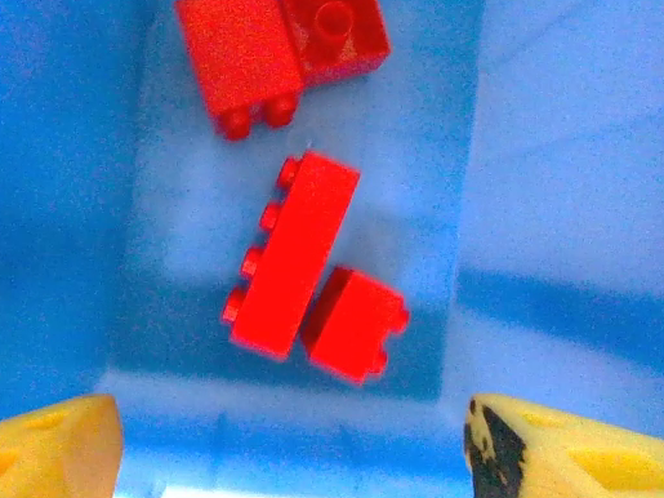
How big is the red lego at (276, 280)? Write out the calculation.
Actual size ≈ 6.4 cm
Opposite edges: (249, 347), (327, 159)
Size in pixels = √((327 - 249)² + (347 - 159)²) = 204 px
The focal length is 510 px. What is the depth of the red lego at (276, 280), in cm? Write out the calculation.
Distance from the camera = focal length · actual size / size in pixels = 510 · 6.4 / 204 = 16.0 cm
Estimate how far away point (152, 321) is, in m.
0.19
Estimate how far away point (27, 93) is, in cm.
9.9
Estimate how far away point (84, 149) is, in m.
0.13
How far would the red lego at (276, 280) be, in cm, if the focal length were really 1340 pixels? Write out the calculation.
Distance from the camera = focal length · actual size / size in pixels = 1340 · 6.4 / 204 = 42.0 cm
